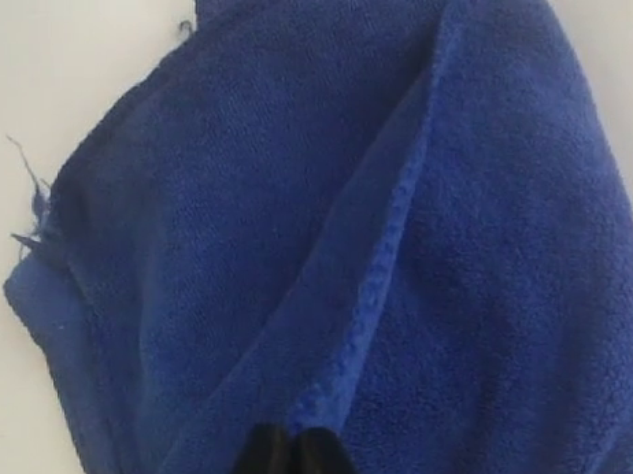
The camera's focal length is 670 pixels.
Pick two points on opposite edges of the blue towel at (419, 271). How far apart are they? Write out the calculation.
Real size ≈ 17.5 cm
Endpoints: (70, 428), (621, 182)
Size in the image = sqrt((621 - 70)^2 + (428 - 182)^2) = 603 px
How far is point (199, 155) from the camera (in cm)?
19.0
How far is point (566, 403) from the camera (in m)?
0.157
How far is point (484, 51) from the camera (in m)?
0.179
